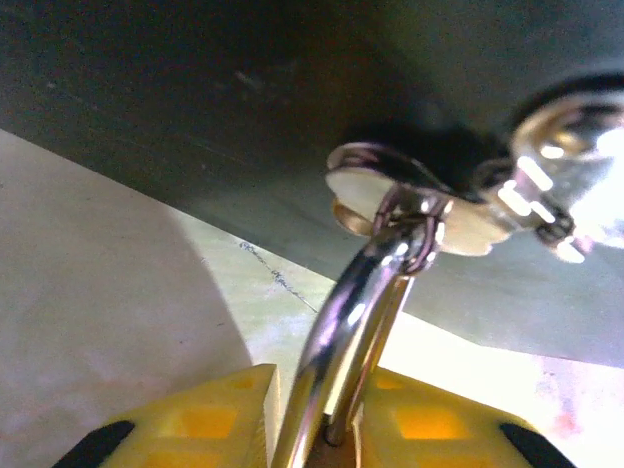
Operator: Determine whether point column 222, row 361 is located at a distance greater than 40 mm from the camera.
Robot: yep
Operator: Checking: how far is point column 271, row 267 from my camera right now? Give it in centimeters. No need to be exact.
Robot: The camera is 10 cm from point column 271, row 267.
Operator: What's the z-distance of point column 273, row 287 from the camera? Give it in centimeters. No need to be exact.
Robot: 10 cm, roughly.
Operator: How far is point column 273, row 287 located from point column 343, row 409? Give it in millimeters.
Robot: Around 37 mm, point to point.
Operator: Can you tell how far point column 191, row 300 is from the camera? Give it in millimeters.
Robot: 87 mm from the camera.
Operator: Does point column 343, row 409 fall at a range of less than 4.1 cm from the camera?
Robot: nope
